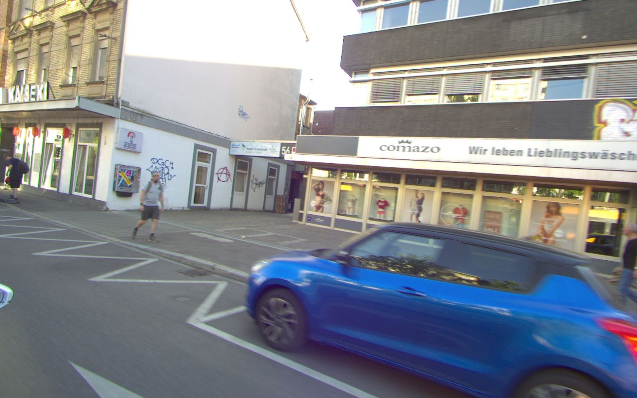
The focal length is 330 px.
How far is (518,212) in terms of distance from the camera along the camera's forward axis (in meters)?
11.8

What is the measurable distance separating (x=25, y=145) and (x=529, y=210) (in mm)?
23164

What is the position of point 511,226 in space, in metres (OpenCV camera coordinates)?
(6.92, 0.64, 11.86)

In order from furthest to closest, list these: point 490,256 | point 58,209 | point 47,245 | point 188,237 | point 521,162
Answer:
1. point 58,209
2. point 521,162
3. point 188,237
4. point 47,245
5. point 490,256

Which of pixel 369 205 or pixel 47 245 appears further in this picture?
pixel 369 205

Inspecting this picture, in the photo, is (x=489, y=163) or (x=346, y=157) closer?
(x=489, y=163)

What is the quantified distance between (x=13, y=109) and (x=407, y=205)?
17656 mm

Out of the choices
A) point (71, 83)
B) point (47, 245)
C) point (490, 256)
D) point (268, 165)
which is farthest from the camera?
point (268, 165)

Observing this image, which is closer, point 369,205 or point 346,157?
point 346,157

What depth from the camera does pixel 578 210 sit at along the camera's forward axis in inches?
418

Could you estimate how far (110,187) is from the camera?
1307cm

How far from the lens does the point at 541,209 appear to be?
11091 mm

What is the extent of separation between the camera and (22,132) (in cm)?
1701

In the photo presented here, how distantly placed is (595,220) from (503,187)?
10.2 meters

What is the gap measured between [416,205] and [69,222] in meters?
11.9

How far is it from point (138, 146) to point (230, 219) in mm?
4736

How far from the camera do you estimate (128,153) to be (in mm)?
13524

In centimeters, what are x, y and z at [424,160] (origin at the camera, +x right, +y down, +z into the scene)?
(372, -164, 1169)

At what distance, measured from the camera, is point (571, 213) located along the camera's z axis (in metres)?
10.7

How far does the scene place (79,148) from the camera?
14.4 m

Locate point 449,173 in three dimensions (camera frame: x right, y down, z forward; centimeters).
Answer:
(477, -121, 1204)

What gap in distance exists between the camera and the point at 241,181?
19.7 metres

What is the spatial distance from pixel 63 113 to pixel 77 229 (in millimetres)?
7031
